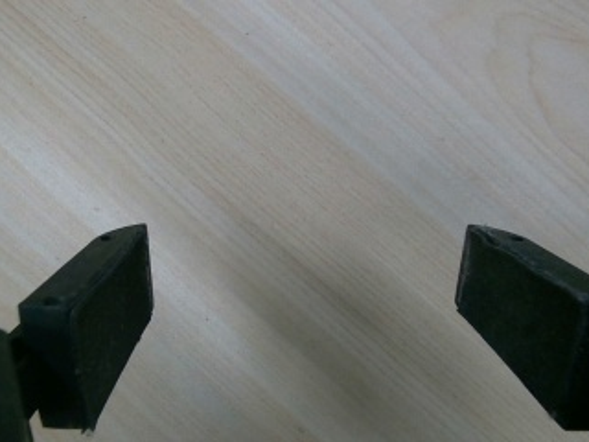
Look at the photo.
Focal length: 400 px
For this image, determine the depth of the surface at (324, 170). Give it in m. Approx. 0.137 metres.
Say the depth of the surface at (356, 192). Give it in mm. Approx. 136 millimetres.
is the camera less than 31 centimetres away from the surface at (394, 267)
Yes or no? Yes.
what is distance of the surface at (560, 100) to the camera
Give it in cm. Approx. 13.8 centimetres.
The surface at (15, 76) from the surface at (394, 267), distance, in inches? Approx. 6.0 inches.
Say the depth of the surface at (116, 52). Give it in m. Approx. 0.140 metres.
